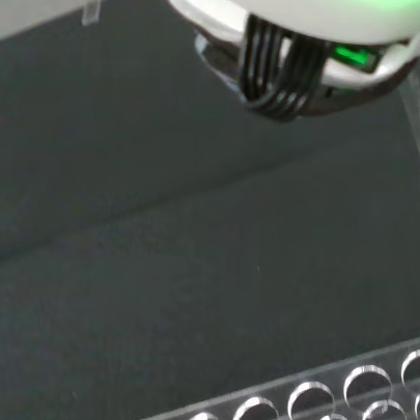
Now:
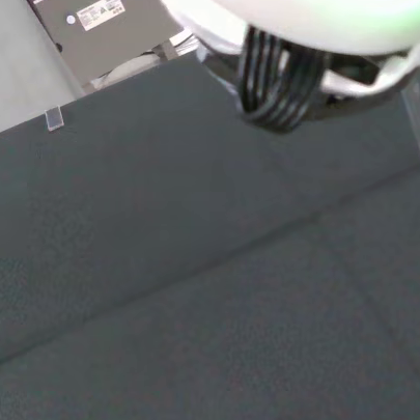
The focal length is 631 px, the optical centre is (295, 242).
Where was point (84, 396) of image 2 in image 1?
[383, 210]
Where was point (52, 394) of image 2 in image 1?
[344, 204]
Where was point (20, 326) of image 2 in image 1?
[303, 132]
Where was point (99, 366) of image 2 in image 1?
[399, 181]
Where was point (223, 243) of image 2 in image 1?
out of view
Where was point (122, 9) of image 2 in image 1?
out of view
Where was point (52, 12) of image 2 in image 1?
out of view
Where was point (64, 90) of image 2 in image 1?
out of view
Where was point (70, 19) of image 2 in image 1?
out of view
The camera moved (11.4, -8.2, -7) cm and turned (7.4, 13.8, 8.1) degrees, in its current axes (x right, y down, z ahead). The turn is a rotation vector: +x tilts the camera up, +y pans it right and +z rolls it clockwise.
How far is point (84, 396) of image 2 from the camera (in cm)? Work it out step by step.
In image 1: (383, 210)
Lens distortion: small
Corrected for the turn = (383, 210) rotated by (-7.4, -13.8, -8.1) degrees = (231, 290)
Parallax in x = 231 - 84 = 147 px
Pixels from centre = 231 - 295 = -64 px
Depth = (focal length * move right - pixels from centre * move ahead) / parallax = (631 * 11.4 - (-64) * (-7)) / 147 = (7193.4 - 448) / 147 = 6745.4 / 147 = 45.9 cm
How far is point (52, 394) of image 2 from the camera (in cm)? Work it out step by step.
In image 1: (344, 204)
Lens distortion: small
Corrected for the turn = (344, 204) rotated by (-7.4, -13.8, -8.1) degrees = (191, 290)
Parallax in x = 191 - 52 = 139 px
Pixels from centre = 191 - 295 = -104 px
Depth = (focal length * move right - pixels from centre * move ahead) / parallax = (631 * 11.4 - (-104) * (-7)) / 139 = (7193.4 - 728) / 139 = 6465.4 / 139 = 46.5 cm
